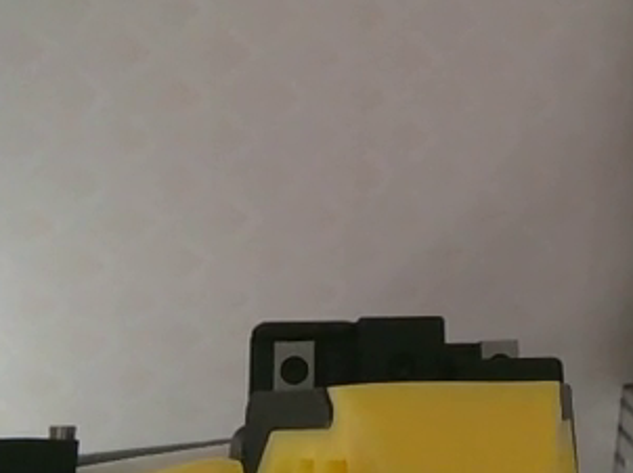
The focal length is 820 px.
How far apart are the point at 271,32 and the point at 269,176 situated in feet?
0.385

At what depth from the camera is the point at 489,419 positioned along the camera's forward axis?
115 millimetres

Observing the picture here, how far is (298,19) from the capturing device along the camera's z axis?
66.1cm

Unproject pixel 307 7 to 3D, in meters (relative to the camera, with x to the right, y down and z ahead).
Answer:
(-0.007, -0.185, 0.659)

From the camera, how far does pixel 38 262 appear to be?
2.253 ft

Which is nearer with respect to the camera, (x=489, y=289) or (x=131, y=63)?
(x=131, y=63)

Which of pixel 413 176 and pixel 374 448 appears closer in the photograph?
pixel 374 448

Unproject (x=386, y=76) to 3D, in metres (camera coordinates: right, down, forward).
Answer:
(0.059, -0.134, 0.679)

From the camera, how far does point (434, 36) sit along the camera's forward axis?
67.5cm

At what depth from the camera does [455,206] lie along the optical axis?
0.712 meters

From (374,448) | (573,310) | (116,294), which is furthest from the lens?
(573,310)

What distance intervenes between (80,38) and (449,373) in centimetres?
54.6

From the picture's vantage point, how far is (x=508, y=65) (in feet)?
2.255

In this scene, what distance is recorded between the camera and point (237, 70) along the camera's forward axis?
2.185ft

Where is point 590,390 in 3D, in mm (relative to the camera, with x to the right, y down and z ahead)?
(265, 151, 776)

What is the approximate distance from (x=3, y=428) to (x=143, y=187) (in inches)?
8.89

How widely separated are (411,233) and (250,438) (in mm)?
576

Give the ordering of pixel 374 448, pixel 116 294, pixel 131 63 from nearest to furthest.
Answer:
pixel 374 448
pixel 131 63
pixel 116 294

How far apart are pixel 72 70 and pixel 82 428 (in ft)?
0.960

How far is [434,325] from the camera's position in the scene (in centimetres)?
17.8

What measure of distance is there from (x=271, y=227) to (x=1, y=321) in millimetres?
220

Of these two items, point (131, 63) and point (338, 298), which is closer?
point (131, 63)

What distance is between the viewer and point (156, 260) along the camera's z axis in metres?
0.696
